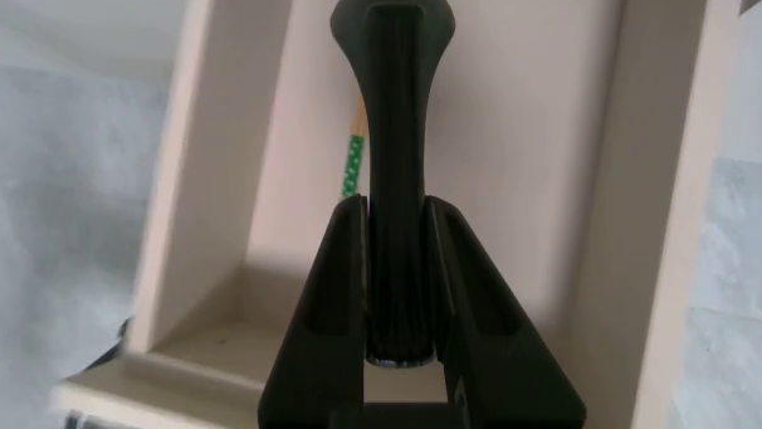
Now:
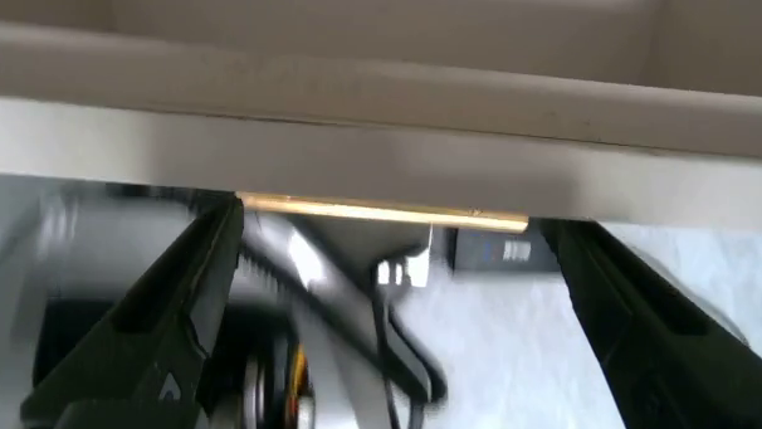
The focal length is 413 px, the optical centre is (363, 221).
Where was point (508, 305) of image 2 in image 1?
out of view
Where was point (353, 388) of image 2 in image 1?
out of view
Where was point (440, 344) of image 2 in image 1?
out of view
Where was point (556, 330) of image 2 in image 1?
out of view
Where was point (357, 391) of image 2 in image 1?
out of view
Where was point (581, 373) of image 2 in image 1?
out of view
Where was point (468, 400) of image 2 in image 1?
out of view
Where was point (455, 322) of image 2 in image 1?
out of view
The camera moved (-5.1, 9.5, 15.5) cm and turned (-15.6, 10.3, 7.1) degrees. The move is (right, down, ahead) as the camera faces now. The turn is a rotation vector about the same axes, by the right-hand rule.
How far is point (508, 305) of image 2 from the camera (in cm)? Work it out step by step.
In image 1: out of view, so can't triangulate
Depth by eye: about 77.1 cm
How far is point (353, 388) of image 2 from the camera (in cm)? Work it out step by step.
In image 1: out of view, so can't triangulate
Depth by eye: about 52.2 cm
